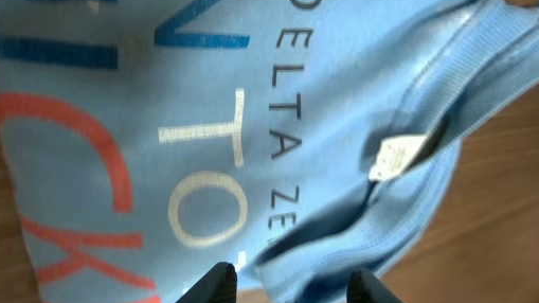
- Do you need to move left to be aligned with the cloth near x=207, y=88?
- Yep.
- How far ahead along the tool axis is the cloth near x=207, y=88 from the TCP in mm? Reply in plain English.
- Something like 51 mm.
